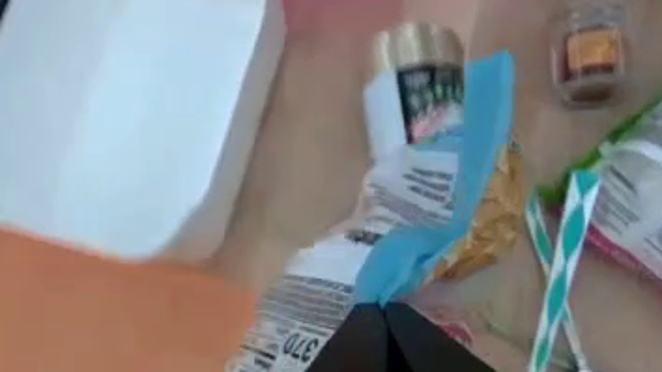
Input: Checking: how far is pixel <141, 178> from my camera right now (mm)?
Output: roughly 381 mm
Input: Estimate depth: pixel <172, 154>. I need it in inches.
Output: roughly 15.1 in
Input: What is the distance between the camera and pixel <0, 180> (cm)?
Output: roughly 34.3 cm
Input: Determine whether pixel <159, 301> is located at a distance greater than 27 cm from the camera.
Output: yes
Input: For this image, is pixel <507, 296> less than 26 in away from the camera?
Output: yes
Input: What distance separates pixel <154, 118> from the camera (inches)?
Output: roughly 15.4 in
